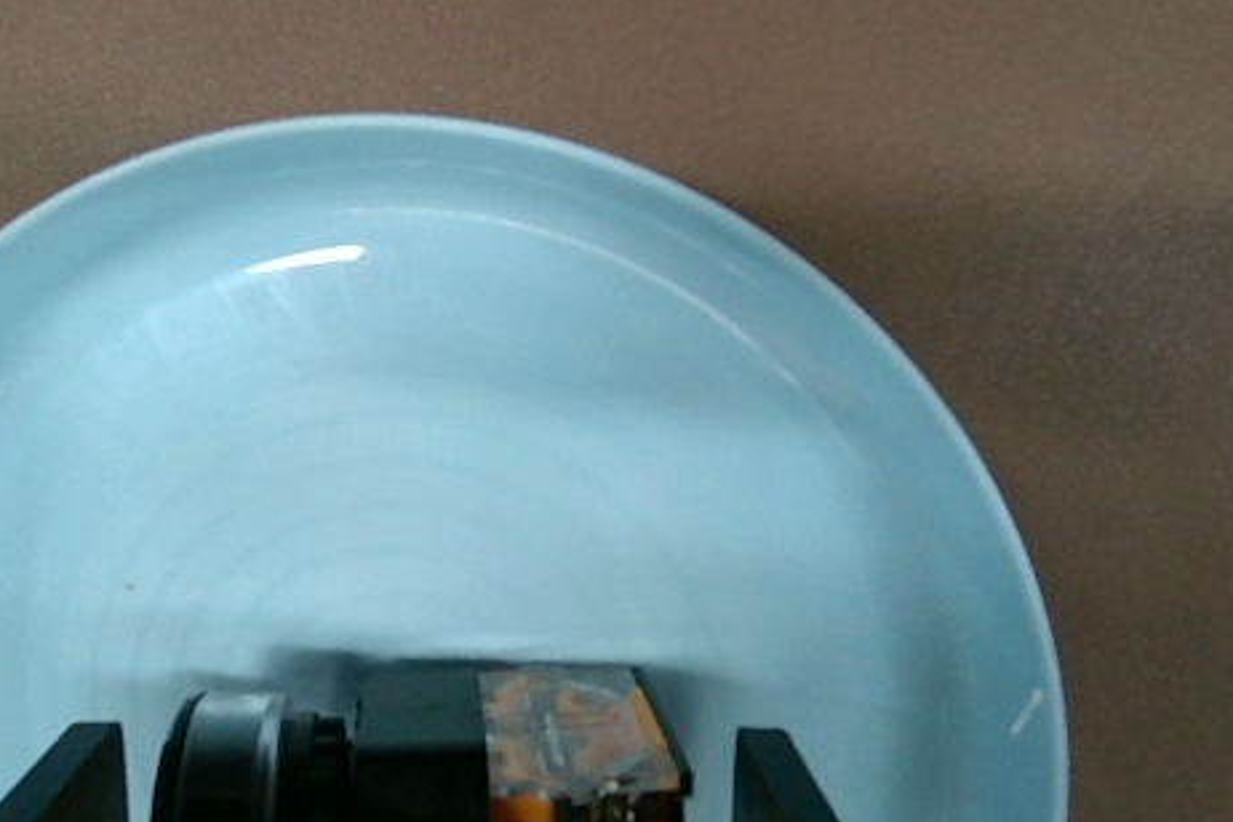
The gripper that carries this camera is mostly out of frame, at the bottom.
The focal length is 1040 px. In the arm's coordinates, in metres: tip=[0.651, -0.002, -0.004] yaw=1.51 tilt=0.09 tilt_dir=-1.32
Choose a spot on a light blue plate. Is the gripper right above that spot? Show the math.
Light blue plate: at (406, 382)
Spot straight below the gripper: (429, 784)
Offset right in the image ≈ -0.001 m
Offset up in the image ≈ 0.065 m
Image right, in the arm's axes = (cos(yaw), sin(yaw)) = (cos(1.51), sin(1.51)) = (0.061, 0.998)
Image up, in the arm's axes = (-sin(yaw), cos(yaw)) = (-0.998, 0.061)
Move = offset right × image right + offset up × image up = -0.001 × (0.061, 0.998) + 0.065 × (-0.998, 0.061) = (-0.065, 0.003) m
New position = tip + move = (0.651, -0.002) + (-0.065, 0.003) = (0.586, 0.001) m
Distance to move = √((-0.065)² + 0.003²) = 0.065 m
Lined up (within 0.02 m)? 0.065 ≥ 0.02, so no
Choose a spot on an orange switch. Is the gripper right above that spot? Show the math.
Orange switch: at (487, 815)
Spot straight below the gripper: (429, 784)
Offset right in the image ≈ 0.012 m
Offset up in the image ≈ 0.014 m, ignoring height (the point only appears below the landing spot because of the viewpoint)
Image right, in the arm's axes = (cos(yaw), sin(yaw)) = (cos(1.51), sin(1.51)) = (0.061, 0.998)
Image up, in the arm's axes = (-sin(yaw), cos(yaw)) = (-0.998, 0.061)
Move = offset right × image right + offset up × image up = 0.012 × (0.061, 0.998) + 0.014 × (-0.998, 0.061) = (-0.013, 0.013) m
New position = tip + move = (0.651, -0.002) + (-0.013, 0.013) = (0.638, 0.011) m
Distance to move = √((-0.013)² + 0.013²) = 0.018 m
Lined up (within 0.02 m)? 0.018 < 0.02, so yes
